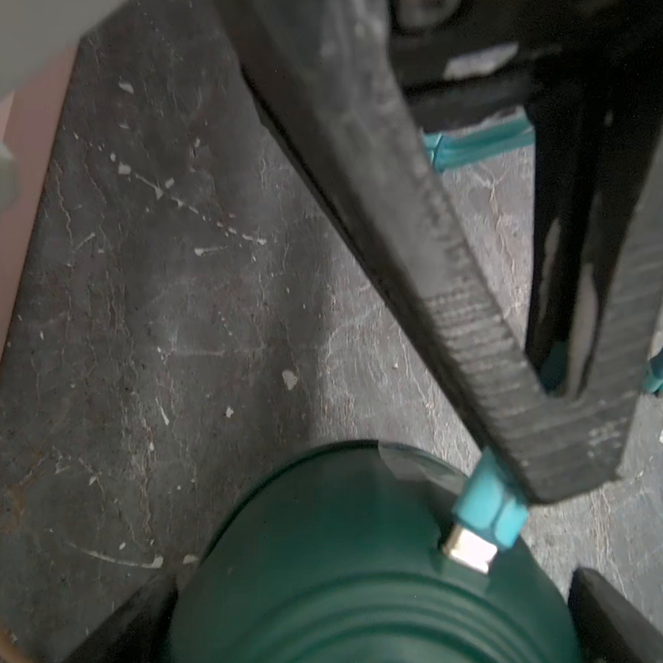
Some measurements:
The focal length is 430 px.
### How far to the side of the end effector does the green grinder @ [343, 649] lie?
left by 0.5 cm

